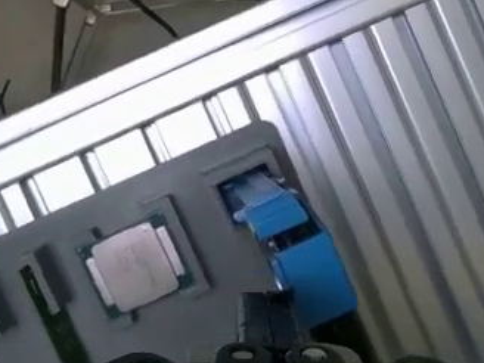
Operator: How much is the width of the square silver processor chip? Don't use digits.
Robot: five centimetres
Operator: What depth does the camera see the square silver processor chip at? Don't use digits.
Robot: thirty-two centimetres
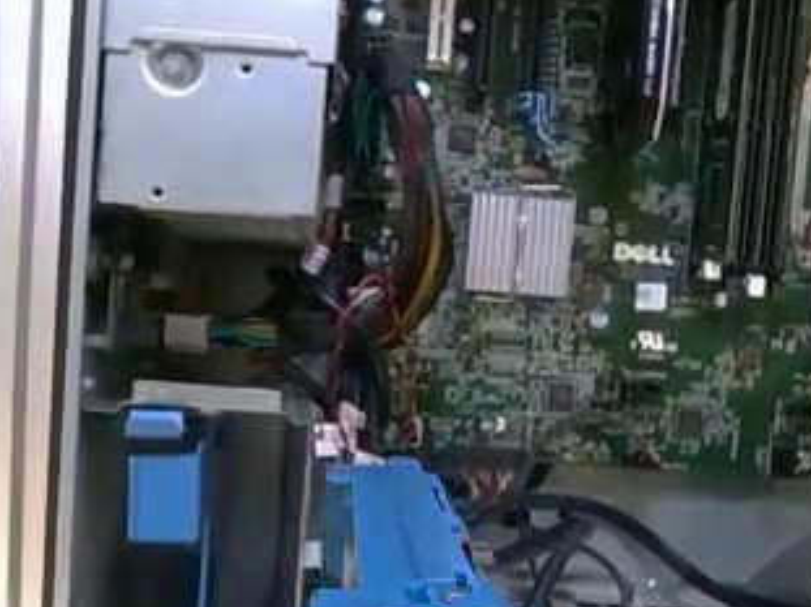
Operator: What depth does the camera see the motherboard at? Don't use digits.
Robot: forty-four centimetres
